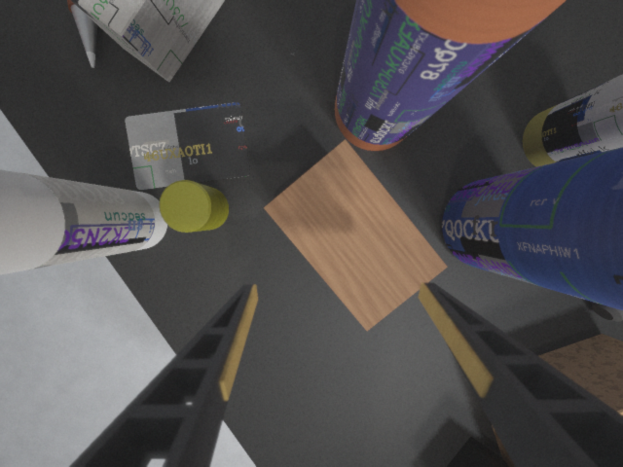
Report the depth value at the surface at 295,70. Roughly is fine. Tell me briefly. 18 centimetres.
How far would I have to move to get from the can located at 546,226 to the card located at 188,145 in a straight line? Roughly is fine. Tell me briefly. Straight line: 21 centimetres.
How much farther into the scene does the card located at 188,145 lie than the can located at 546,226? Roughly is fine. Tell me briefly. That's about 8 centimetres.
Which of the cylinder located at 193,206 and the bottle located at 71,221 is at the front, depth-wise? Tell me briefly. The bottle sits closer.
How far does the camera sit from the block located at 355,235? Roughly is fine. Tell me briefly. Looks like 13 centimetres.
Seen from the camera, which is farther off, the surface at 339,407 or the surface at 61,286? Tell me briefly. The surface at 61,286.
